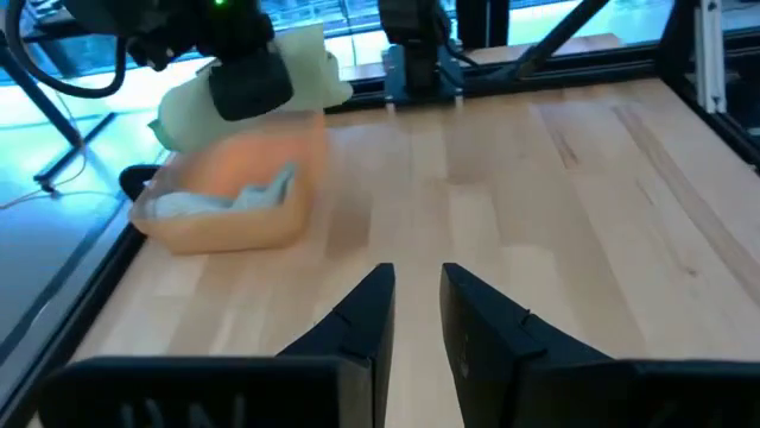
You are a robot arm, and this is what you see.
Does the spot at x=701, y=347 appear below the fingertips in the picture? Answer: Yes.
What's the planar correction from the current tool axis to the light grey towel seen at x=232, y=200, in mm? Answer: The in-plane displacement from the gripper axis to the light grey towel seen at x=232, y=200 amounts to 186 millimetres left and 77 millimetres down.
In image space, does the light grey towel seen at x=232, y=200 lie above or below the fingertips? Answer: The light grey towel seen at x=232, y=200 appears above the fingertips in the photo.
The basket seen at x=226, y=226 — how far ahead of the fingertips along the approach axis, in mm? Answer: Around 288 millimetres forward.
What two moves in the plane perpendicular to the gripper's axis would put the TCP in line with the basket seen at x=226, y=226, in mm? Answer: To line the gripper up with the basket seen at x=226, y=226 in its own frame, it should move 181 millimetres left and 94 millimetres down.
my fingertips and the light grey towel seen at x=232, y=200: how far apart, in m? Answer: Around 0.383 metres to the light grey towel seen at x=232, y=200.
